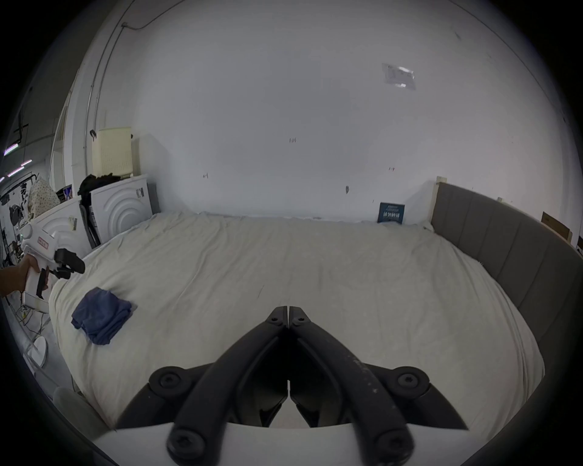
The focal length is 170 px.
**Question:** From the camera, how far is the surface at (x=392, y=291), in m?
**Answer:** Roughly 0.418 m.

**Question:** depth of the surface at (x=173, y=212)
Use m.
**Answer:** Roughly 1.097 m.

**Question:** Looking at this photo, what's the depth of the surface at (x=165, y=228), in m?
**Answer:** Roughly 0.834 m.

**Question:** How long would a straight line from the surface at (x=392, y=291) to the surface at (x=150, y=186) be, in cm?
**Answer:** Roughly 190.8 cm.

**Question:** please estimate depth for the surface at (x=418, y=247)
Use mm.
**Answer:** Roughly 638 mm.

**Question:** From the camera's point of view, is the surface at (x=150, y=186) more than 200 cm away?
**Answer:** No.

